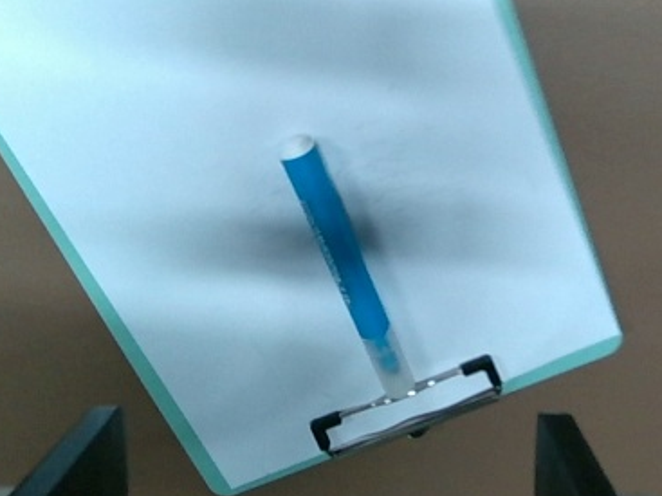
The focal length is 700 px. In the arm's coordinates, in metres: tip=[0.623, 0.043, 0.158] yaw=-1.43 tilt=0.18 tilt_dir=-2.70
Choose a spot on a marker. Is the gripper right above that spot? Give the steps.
Marker: pixel (329, 219)
Where the gripper would land: (336, 220)
Error right in the image ≈ -0.003 m
Error up in the image ≈ 0.000 m
Image right, in the arm's axes = (cos(yaw), sin(yaw)) = (cos(-1.43), sin(-1.43)) = (0.140, -0.990)
Image up, in the arm's axes = (-sin(yaw), cos(yaw)) = (0.990, 0.140)
Move = error right × image right + error up × image up = -0.003 × (0.140, -0.990) + 0.000 × (0.990, 0.140) = (0.000, 0.003) m
New position = tip + move = (0.623, 0.043) + (0.000, 0.003) = (0.623, 0.046) m
Distance to move = √(0.000² + 0.003²) = 0.003 m
Lined up (within 0.02 m)? 0.003 < 0.02, so yes
